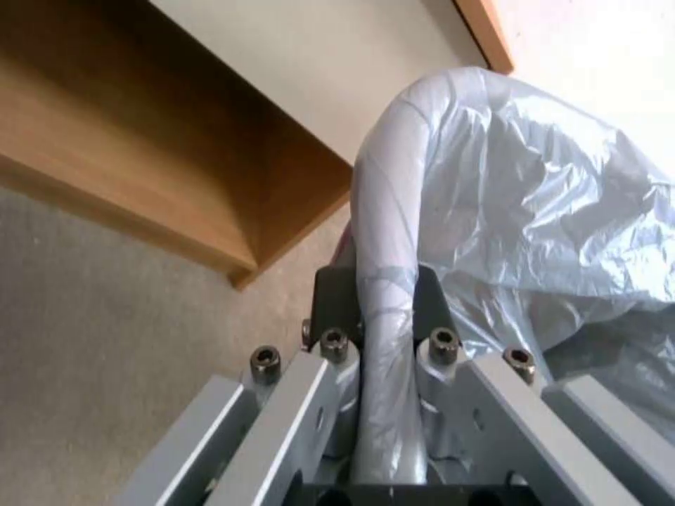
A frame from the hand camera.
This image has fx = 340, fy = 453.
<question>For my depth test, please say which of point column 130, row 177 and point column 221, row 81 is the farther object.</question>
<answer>point column 221, row 81</answer>
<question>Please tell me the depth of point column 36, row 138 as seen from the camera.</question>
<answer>approx. 351 mm</answer>
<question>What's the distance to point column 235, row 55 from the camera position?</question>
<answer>approx. 269 mm</answer>
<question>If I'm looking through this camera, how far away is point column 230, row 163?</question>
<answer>approx. 537 mm</answer>
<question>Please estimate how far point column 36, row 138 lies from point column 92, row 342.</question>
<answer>approx. 175 mm</answer>
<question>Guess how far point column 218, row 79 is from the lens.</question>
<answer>approx. 568 mm</answer>
